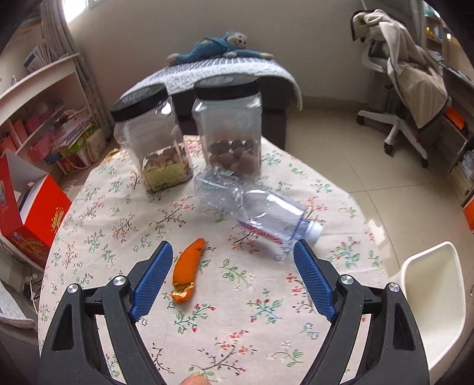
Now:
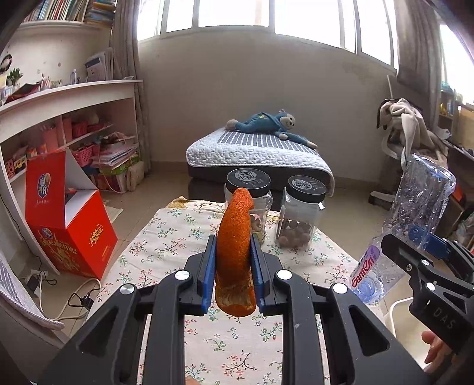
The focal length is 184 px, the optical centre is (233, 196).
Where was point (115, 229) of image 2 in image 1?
hidden
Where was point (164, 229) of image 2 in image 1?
[90, 190]
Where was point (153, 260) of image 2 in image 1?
[77, 229]
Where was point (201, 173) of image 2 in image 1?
hidden
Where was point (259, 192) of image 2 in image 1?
[141, 106]
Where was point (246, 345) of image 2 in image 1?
[157, 336]
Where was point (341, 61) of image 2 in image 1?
out of view
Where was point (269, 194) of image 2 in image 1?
[164, 106]
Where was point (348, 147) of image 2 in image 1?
[322, 64]
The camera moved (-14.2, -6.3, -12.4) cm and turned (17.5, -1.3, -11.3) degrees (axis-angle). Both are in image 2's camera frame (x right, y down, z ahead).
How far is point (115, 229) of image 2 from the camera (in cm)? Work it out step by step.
Same point in image 1: hidden, so can't triangulate
Depth by eye ≈ 79.7 cm
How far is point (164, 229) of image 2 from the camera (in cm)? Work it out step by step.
Same point in image 1: (90, 190)
Lens distortion: too large to triangulate
Depth by eye ≈ 46.4 cm
